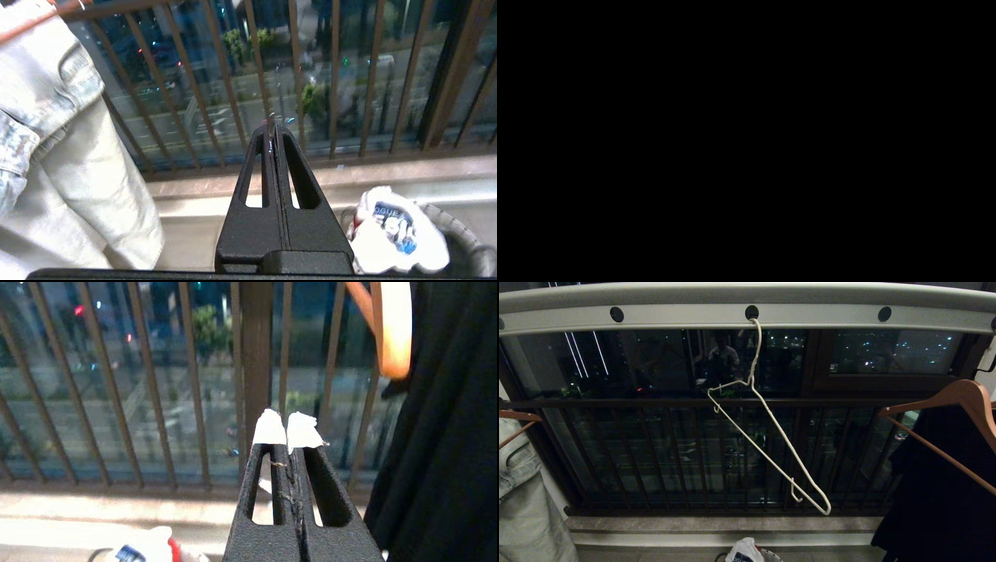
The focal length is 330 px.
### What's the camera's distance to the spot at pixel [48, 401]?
109.4 centimetres or so.

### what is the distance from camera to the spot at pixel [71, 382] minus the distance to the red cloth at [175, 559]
Roughly 18.5 centimetres farther from the camera.

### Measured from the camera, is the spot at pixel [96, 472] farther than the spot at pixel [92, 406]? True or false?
True.

